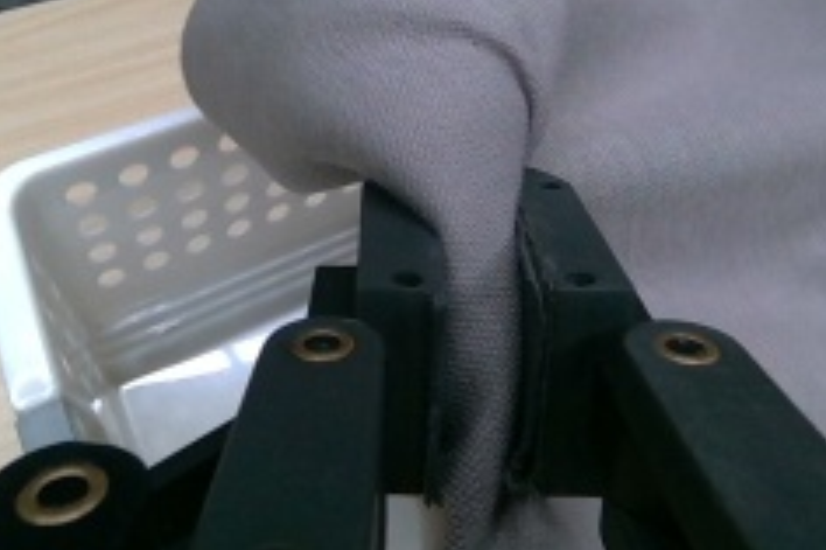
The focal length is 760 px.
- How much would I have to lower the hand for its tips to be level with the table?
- approx. 6.3 in
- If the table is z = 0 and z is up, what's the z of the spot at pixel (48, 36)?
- approx. 0.0 in
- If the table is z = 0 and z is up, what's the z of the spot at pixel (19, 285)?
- approx. 3.3 in
